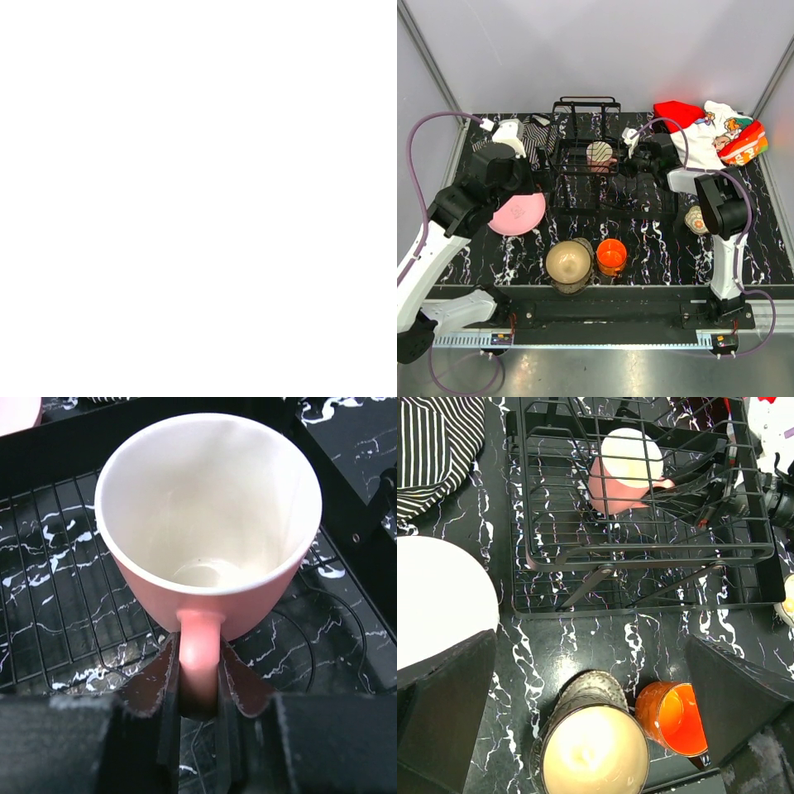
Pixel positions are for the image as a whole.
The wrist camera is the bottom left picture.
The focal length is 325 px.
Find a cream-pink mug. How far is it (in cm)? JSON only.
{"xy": [207, 521], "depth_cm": 16.8}
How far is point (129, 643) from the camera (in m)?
0.229
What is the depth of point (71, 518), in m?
0.276
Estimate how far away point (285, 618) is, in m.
0.233
